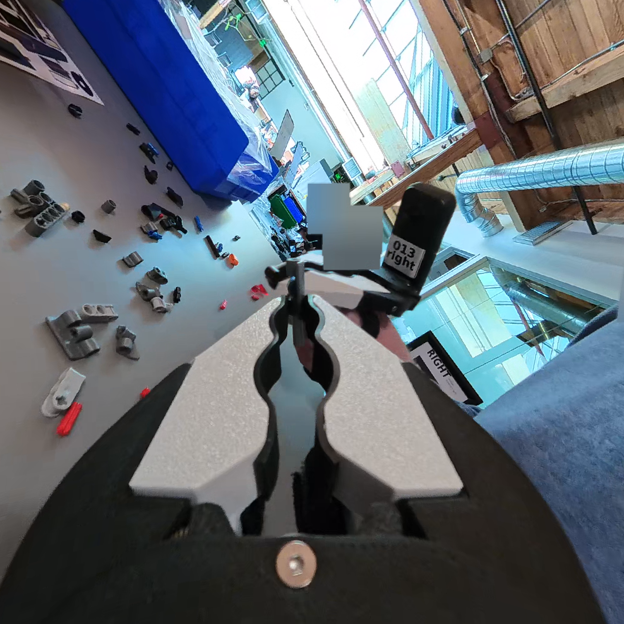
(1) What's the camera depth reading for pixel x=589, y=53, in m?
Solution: 2.91 m
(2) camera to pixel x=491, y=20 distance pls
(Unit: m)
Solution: 3.55 m
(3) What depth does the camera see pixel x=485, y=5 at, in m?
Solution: 3.51 m
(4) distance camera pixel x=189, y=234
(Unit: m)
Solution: 0.37 m
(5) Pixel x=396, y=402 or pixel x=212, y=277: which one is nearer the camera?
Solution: pixel x=396, y=402
